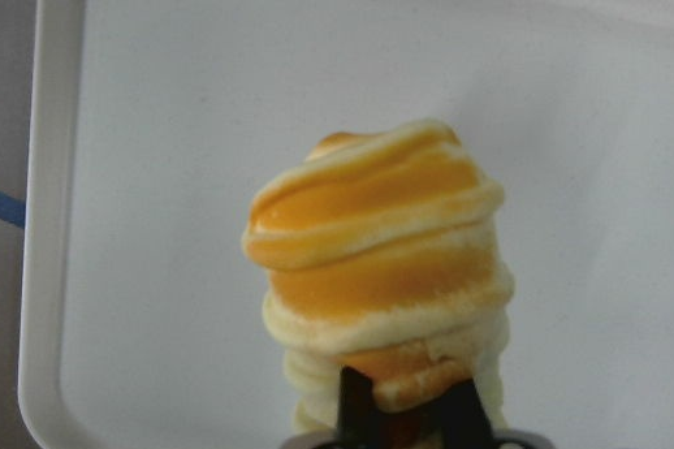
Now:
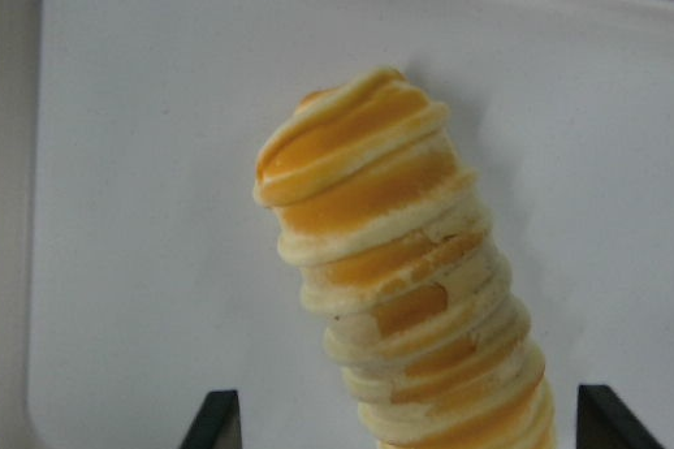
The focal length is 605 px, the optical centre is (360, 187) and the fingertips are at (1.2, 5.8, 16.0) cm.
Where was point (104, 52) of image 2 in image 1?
[145, 40]
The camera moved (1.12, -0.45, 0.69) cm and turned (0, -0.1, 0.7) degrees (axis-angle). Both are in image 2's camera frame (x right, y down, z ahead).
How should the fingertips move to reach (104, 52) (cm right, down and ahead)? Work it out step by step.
Same point in image 1: (145, 40)
Lens distortion: small
With the camera's turn undone = (145, 40) rotated by (0, 0.1, -0.7) degrees = (144, 43)
Parallax in x = 144 − 104 = 40 px
Pixels from centre = 144 − 360 = -216 px
Depth = (focal length × move right − pixels from centre × move ahead) ÷ parallax = (605 × 1.12 − (-216) × 0.69) ÷ 40 = (677.6 − (-149.04)) ÷ 40 = 826.64 ÷ 40 = 20.7 cm
Right of the camera = (x − centre x) × depth ÷ focal length = (104 − 360) × 20.7 ÷ 605 = -8.8 cm
Down from the camera = (y − centre y) × depth ÷ focal length = (52 − 187) × 20.7 ÷ 605 = -4.6 cm
Offset = (right, down, depth) − fingertips = (-8.8, -4.6, 20.7) − (1.2, 5.8, 16.0) = (-10.0, -10.4, 4.7) cm
Would the fingertips close on that exact spot? no
